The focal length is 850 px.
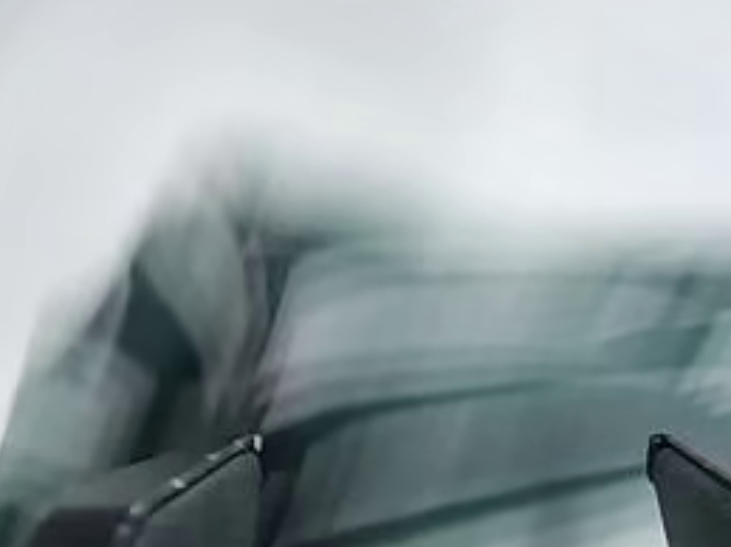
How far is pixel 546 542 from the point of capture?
0.422 ft

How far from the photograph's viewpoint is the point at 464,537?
12.6cm

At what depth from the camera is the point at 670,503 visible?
8.9 centimetres

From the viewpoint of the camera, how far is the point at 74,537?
0.225 feet
